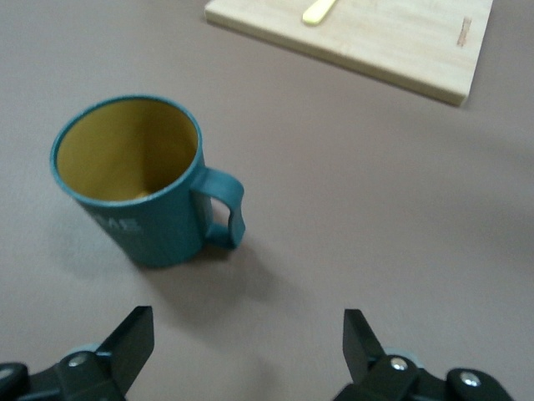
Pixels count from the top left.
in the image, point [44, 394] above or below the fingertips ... below
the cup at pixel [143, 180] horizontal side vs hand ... left
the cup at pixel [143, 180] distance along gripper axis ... 0.108 m
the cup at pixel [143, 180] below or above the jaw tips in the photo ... above
